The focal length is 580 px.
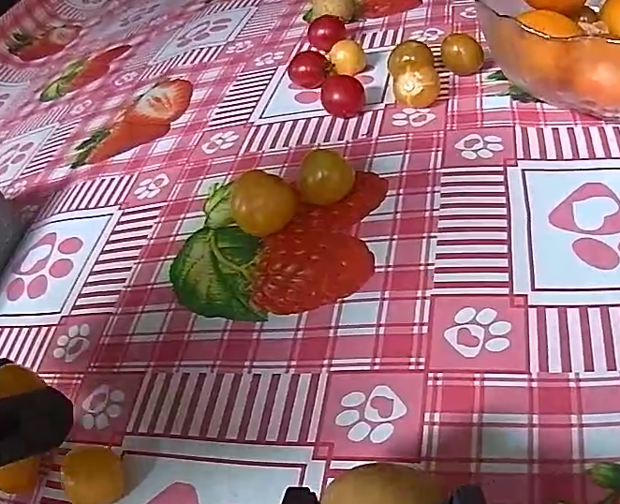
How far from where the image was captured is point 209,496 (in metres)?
0.152

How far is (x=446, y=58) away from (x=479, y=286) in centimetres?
14.1

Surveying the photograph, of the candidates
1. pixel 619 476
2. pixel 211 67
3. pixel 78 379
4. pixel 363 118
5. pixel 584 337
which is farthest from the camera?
pixel 211 67

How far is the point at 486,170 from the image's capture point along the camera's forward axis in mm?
215

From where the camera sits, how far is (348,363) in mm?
171

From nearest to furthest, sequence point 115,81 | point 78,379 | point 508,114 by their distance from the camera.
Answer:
point 78,379 → point 508,114 → point 115,81

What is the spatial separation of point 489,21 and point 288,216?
114 mm

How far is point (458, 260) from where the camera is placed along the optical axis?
186 millimetres

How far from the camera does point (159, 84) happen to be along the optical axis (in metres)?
0.371

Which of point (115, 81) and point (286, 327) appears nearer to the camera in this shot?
point (286, 327)

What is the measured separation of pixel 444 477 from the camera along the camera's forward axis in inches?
5.32

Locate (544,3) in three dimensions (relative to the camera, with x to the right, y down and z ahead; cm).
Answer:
(10.5, -12.3, 24.0)

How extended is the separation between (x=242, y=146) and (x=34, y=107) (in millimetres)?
286

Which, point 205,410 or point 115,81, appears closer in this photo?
point 205,410

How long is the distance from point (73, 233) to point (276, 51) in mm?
173

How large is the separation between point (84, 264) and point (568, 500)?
221 millimetres

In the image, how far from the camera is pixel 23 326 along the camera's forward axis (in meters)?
0.238

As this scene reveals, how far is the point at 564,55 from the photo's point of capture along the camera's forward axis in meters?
0.192

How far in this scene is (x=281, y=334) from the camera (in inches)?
7.37

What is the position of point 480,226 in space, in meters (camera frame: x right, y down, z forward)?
(0.059, -0.010, 0.195)

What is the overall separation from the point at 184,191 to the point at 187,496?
0.499 ft

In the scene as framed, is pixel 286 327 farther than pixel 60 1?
No

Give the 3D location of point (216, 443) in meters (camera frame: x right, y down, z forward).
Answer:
(-0.029, 0.056, 0.165)
